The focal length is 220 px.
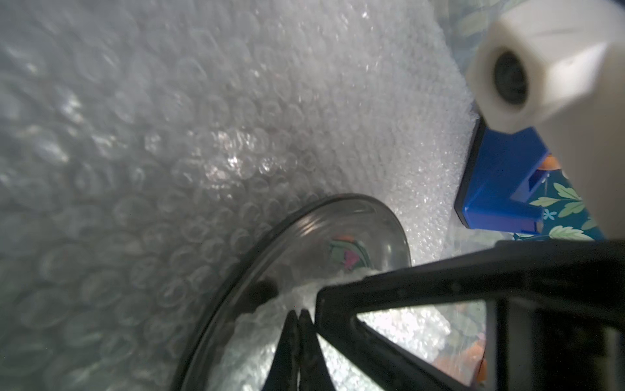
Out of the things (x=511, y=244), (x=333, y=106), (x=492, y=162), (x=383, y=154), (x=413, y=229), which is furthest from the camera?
(x=492, y=162)

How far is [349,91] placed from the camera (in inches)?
4.64

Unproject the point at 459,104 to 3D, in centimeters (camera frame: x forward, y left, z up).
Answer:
(22.5, -16.0, 8.9)

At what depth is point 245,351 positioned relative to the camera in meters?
0.094

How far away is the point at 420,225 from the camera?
0.195 meters

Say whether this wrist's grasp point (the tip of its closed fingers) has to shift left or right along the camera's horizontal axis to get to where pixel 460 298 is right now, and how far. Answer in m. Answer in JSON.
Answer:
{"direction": "right", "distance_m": 0.045}

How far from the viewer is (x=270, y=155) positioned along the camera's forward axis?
9.3 cm

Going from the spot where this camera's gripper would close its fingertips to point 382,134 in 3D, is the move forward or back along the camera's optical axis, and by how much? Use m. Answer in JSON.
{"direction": "forward", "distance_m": 0.046}

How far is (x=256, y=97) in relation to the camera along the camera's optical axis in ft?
0.283

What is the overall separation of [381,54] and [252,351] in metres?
0.164

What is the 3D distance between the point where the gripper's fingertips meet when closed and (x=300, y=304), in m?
0.015

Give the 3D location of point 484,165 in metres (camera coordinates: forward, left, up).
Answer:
(0.242, -0.200, 0.032)

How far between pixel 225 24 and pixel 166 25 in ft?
0.063

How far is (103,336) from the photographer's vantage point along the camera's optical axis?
6.7 centimetres

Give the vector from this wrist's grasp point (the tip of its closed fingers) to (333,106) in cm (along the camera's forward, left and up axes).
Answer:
(1.7, -1.4, 9.4)

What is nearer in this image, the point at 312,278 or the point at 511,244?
the point at 511,244

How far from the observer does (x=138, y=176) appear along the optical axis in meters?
0.067

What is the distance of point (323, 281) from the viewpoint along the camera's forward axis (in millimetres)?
117

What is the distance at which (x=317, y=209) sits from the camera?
10.7 cm

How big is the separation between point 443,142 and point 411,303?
0.614ft

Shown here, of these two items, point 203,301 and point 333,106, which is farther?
point 333,106

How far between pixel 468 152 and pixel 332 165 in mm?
233

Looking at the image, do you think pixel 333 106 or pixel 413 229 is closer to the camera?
pixel 333 106

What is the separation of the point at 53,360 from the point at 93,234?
0.034 m

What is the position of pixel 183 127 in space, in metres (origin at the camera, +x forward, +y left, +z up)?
(0.072, 0.041, 0.021)

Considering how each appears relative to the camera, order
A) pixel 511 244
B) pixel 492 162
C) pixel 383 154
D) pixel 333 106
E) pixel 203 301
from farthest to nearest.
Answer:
1. pixel 492 162
2. pixel 383 154
3. pixel 333 106
4. pixel 203 301
5. pixel 511 244

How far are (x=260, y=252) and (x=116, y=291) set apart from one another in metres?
0.047
